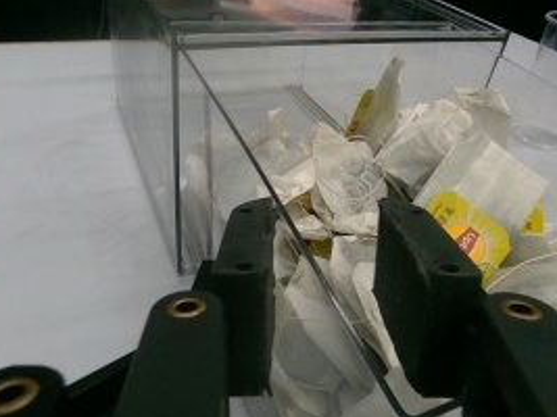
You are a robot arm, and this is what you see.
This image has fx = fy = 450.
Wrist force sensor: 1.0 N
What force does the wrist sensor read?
1.0 N
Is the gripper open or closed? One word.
Open
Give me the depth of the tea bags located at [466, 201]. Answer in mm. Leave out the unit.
172
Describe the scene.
A black two-fingered gripper is in front of a clear plastic container on a white surface. The container holds a pile of white tea bags, some with yellow tags. The background is dark.
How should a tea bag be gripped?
Gently, to avoid tearing it.
